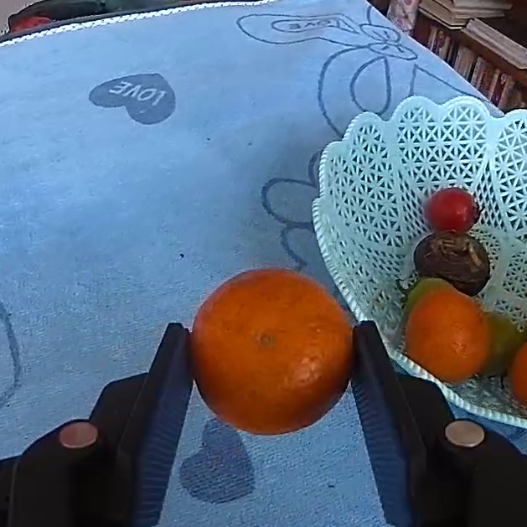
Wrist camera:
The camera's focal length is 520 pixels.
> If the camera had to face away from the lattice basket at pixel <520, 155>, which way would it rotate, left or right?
left
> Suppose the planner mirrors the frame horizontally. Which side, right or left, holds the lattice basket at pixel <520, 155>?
left
